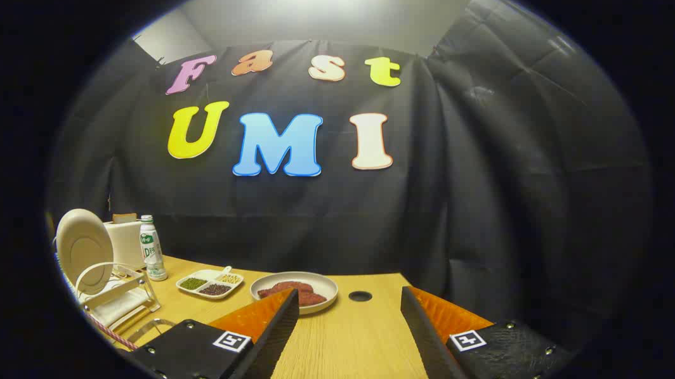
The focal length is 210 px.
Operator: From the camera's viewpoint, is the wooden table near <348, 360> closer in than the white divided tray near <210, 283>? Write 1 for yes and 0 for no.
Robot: 1
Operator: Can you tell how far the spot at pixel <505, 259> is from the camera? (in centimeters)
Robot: 44.7 cm
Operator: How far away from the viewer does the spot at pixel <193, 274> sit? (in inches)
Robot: 15.9 in
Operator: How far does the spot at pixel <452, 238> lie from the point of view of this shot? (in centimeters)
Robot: 68.0 cm
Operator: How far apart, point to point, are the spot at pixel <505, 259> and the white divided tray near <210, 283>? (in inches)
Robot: 32.4 in
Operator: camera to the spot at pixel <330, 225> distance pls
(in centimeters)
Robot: 74.5 cm
